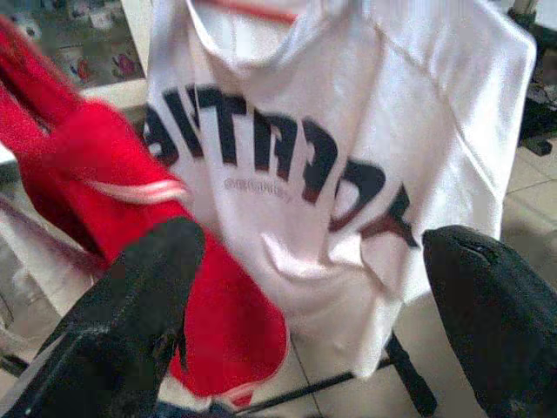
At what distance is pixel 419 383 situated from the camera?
0.811 meters

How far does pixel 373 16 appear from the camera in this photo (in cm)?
27.7

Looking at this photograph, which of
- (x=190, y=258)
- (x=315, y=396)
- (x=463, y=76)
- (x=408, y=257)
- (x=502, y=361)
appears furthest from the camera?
(x=315, y=396)

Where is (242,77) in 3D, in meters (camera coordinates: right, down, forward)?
(-0.042, -0.139, 0.369)

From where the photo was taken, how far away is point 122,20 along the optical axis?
2.727 ft

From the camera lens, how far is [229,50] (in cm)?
35.4

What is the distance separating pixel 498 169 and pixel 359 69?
0.140 meters

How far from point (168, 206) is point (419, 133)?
0.725 feet

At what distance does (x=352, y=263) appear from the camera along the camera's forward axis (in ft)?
1.453

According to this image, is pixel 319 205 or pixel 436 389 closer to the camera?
pixel 319 205

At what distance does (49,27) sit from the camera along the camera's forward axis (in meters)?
0.849

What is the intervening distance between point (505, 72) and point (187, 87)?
318 mm

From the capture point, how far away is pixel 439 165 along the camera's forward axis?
29.9cm

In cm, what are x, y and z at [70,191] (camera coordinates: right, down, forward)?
(-11.9, -1.1, 19.8)

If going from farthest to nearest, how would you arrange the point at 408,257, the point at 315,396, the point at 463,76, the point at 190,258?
1. the point at 315,396
2. the point at 408,257
3. the point at 463,76
4. the point at 190,258

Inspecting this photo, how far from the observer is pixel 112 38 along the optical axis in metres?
0.841

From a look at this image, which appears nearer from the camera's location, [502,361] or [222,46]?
[502,361]

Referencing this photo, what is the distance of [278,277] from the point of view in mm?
556

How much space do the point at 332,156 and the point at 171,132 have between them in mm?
220

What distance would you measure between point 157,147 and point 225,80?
15.9 centimetres

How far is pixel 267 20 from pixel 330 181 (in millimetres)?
181

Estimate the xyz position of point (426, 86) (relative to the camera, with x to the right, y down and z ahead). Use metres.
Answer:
(0.116, -0.101, 0.285)

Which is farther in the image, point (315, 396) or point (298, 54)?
point (315, 396)
